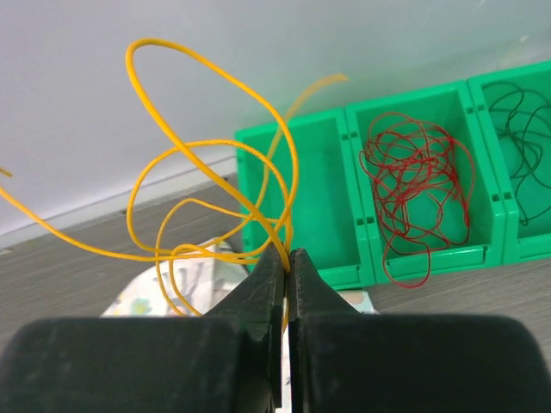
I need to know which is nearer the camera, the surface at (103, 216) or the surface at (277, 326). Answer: the surface at (277, 326)
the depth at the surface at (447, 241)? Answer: approx. 388 millimetres
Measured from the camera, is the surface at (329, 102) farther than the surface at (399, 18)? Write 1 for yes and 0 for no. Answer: 1
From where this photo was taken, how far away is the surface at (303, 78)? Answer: approx. 380 millimetres
